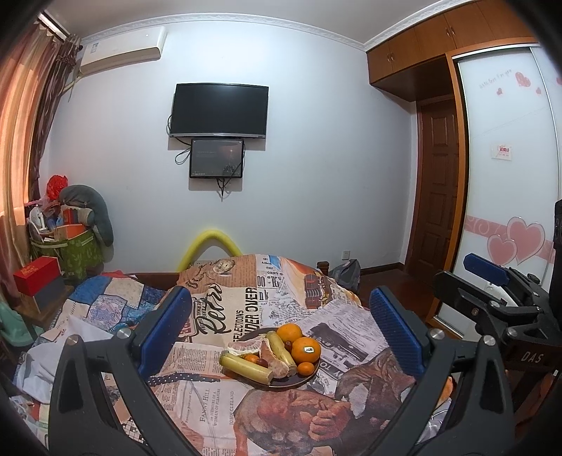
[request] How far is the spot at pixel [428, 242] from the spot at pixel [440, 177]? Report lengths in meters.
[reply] 0.7 metres
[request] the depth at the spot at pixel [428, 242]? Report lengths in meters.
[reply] 1.9 metres
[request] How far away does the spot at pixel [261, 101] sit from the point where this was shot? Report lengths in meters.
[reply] 1.5 metres
